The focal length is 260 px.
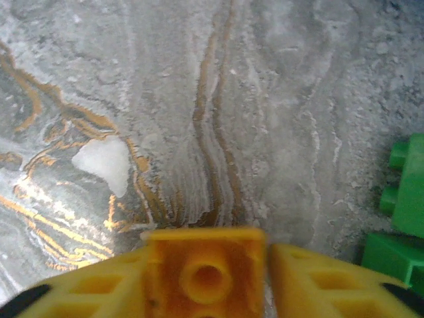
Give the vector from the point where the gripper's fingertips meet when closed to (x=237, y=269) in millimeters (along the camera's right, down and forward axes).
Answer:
(6, -3, -17)

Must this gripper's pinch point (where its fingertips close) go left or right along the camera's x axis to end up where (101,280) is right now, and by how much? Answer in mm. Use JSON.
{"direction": "left", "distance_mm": 32}

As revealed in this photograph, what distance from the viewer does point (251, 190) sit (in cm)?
9.2

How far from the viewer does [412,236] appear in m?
0.09

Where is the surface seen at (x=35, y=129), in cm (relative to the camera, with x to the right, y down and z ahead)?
(-6.1, -1.0, 8.7)

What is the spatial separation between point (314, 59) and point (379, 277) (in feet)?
0.22

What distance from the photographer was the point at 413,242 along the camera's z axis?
86 mm

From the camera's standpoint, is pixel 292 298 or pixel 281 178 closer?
pixel 292 298

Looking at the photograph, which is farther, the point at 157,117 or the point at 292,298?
the point at 157,117

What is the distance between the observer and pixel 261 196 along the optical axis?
0.09m

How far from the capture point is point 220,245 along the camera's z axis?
74mm

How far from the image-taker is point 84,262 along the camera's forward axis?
9.4 cm

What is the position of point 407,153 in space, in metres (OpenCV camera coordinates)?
(0.061, -0.002, 0.080)

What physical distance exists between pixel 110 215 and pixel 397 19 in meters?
0.12

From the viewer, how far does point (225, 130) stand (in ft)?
0.29

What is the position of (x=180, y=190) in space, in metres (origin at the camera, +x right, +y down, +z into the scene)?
(-0.011, 0.011, 0.092)

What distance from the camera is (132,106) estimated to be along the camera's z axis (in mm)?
87

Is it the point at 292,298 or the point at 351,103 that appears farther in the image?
the point at 351,103

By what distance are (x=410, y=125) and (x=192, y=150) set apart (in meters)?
0.08

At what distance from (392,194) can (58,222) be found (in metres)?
0.12

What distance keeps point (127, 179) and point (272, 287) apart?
0.06 m

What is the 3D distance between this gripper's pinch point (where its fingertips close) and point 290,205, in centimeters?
3.3

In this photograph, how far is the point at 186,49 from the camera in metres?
0.09
